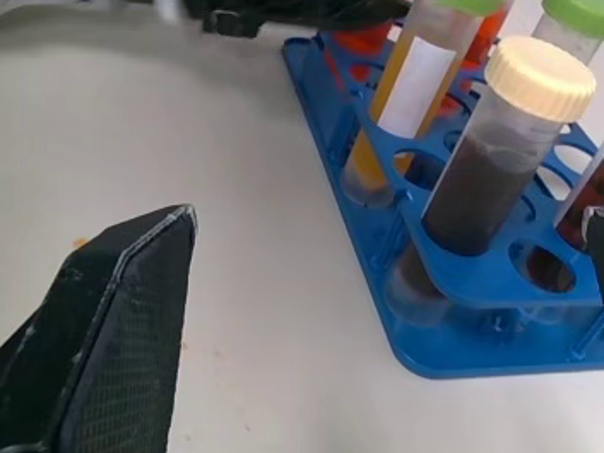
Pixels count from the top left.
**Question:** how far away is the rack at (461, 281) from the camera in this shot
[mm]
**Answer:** About 232 mm

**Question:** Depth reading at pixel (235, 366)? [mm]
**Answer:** About 236 mm

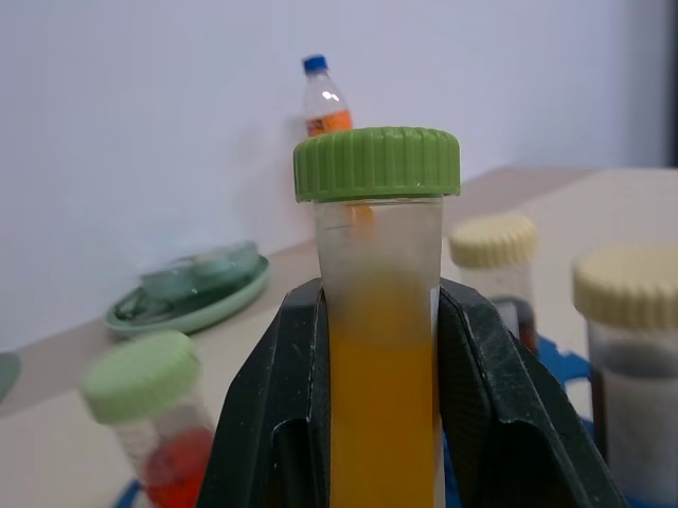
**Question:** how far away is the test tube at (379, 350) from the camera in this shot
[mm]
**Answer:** About 80 mm

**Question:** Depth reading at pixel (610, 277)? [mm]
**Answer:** About 117 mm

